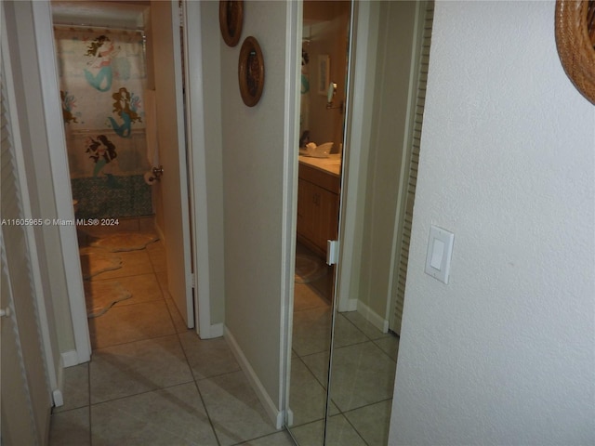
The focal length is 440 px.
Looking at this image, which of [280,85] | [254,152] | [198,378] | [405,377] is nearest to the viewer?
[405,377]

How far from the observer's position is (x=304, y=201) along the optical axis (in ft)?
5.27

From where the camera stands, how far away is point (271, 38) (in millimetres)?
1630

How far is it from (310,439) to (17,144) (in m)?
1.65

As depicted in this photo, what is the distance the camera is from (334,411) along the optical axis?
1605 millimetres

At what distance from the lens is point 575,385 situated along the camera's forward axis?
67 centimetres

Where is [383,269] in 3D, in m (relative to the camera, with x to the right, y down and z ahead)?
(0.27, 0.15, 1.37)

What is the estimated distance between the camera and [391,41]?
4.14 ft

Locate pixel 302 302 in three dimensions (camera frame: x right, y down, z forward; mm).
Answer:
(20, 307, 1705)

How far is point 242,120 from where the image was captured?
199 cm

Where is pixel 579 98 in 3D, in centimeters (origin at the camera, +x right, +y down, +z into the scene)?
(40, -17, 62)

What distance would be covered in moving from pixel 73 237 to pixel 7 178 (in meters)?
0.67

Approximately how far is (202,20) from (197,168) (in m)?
0.72

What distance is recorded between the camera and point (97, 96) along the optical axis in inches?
169

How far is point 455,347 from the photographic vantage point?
90cm

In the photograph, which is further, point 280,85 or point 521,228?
point 280,85

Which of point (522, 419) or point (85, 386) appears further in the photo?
point (85, 386)

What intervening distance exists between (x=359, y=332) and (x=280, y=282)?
41cm

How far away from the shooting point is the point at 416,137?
3.91 ft

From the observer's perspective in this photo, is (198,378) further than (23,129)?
Yes

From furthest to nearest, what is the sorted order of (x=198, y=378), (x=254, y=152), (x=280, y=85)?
1. (x=198, y=378)
2. (x=254, y=152)
3. (x=280, y=85)

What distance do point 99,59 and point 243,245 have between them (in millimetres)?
3097

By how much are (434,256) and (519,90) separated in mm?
358
